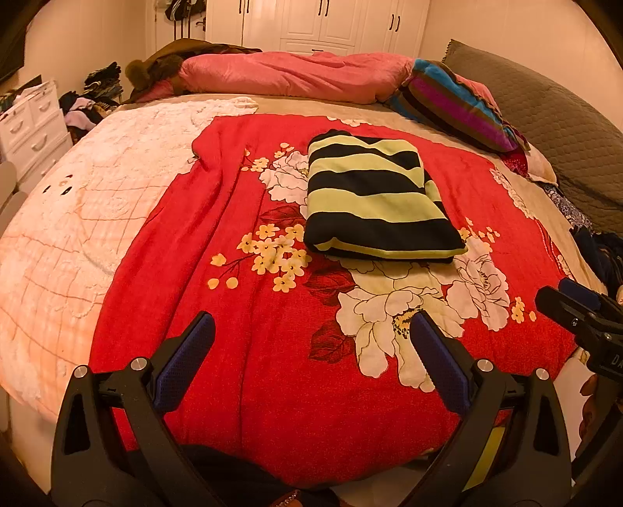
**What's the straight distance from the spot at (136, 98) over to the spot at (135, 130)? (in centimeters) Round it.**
49 cm

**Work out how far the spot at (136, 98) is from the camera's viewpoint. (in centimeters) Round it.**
71 cm

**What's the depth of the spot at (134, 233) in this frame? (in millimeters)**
270 mm

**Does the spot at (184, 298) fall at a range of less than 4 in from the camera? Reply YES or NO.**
NO

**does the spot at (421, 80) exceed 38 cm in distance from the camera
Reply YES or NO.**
YES

